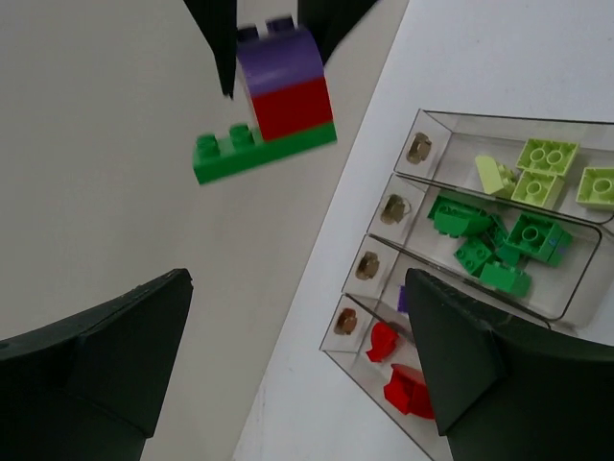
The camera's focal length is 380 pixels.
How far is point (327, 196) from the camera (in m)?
0.62
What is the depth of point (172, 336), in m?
0.13
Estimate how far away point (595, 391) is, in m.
0.05
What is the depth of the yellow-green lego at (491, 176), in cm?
37.1
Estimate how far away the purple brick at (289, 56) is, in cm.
14.8
